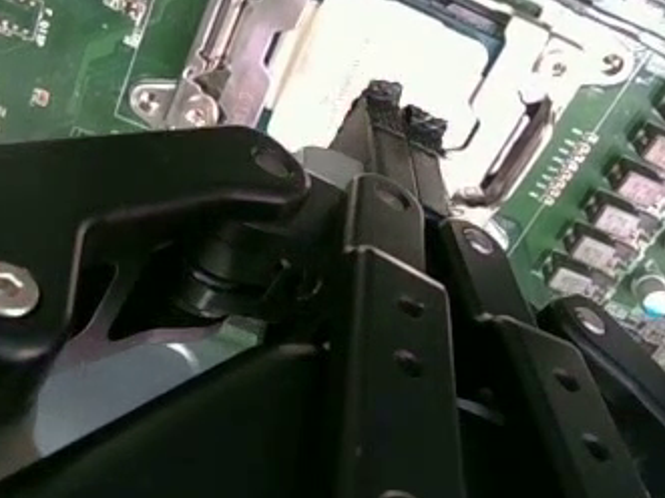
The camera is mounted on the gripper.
Say the depth of the surface at (645, 177). Report lengths in metres. Leave out the unit.

0.189

If you measured straight from the surface at (77, 404) to the surface at (1, 260) with a ruler, what would you get? Report lengths in metres. Leave out the unit.

0.130

Which is closer to the camera if you compare the surface at (436, 153) and the surface at (1, 260)?

surface at (1, 260)

Depth comparison between the surface at (432, 428) and the surface at (469, 67): which is farther?

surface at (469, 67)

From the camera's point of view, is the surface at (77, 404) or the surface at (549, 446) farther away?

surface at (77, 404)

Judging from the image, how far is the surface at (432, 428) from the surface at (436, 153)? Report lengths in metres. Leave out the unit.

0.083

Not the pixel distance, the real one: how far is the surface at (645, 177) from the surface at (469, 67)? Report lengths in metres. Leave out the unit.

0.052

